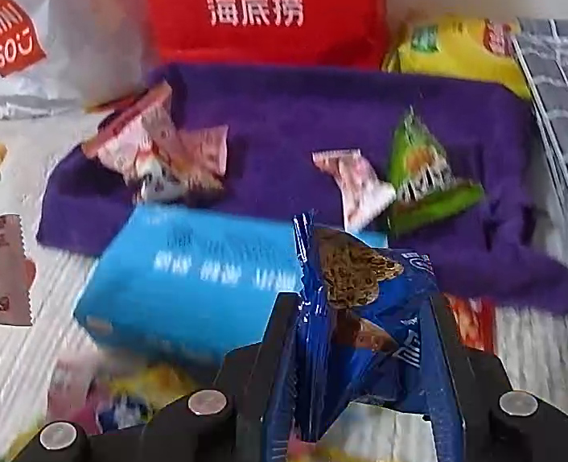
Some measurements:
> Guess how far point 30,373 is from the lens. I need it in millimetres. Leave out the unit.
288
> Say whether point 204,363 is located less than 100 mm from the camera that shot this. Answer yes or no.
no
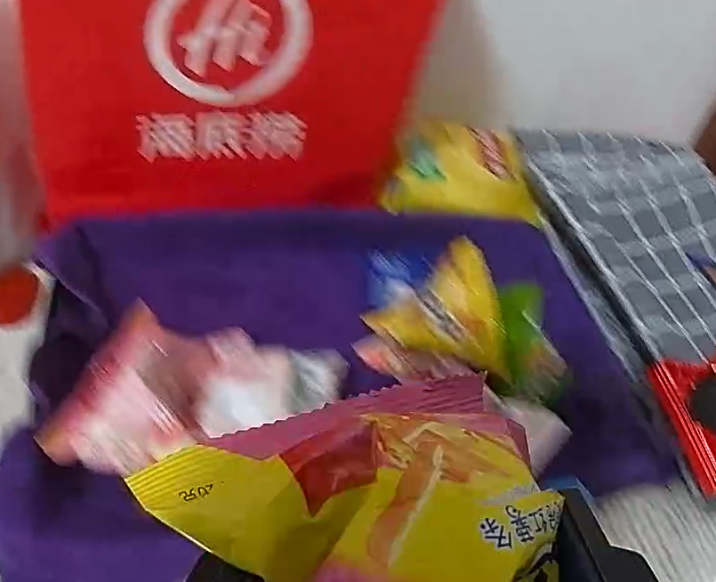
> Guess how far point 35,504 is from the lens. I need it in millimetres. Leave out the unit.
194
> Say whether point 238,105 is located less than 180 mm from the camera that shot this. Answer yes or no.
no
